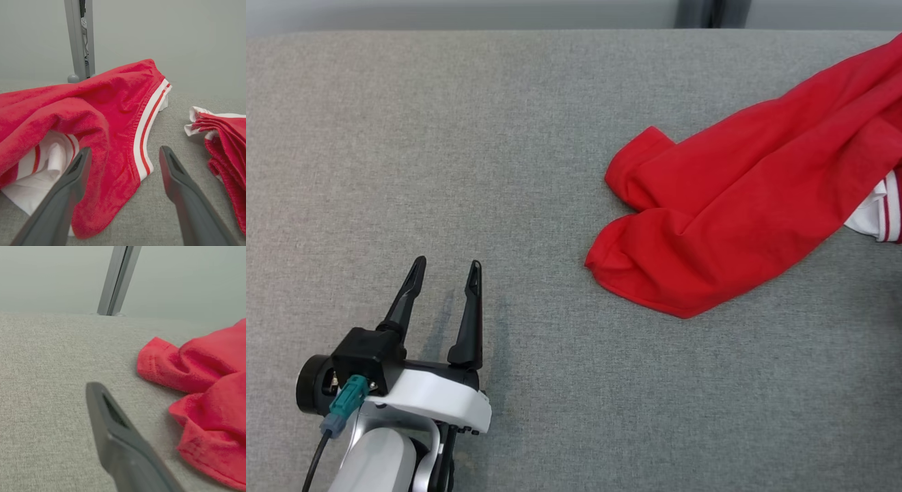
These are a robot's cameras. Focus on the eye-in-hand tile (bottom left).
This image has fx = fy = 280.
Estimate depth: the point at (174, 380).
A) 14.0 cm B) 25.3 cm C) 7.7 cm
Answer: B) 25.3 cm
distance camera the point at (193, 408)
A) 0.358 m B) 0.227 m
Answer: B) 0.227 m
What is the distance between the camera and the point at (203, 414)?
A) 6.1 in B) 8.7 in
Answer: B) 8.7 in
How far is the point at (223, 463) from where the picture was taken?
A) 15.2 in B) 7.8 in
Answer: B) 7.8 in
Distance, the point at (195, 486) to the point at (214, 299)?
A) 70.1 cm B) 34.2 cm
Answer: A) 70.1 cm
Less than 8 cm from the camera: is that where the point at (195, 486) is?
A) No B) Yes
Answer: A) No
